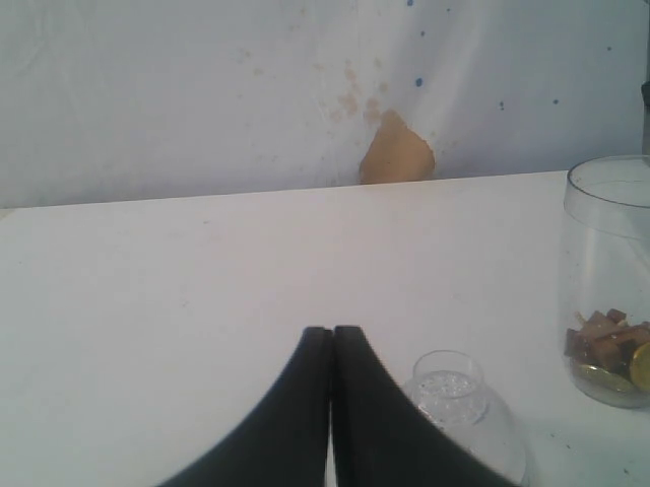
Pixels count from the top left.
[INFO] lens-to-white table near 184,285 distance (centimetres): 51.5
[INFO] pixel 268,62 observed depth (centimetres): 63.5
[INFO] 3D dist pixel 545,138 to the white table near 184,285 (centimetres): 49.8
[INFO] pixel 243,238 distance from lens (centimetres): 59.4
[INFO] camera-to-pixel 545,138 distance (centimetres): 67.0
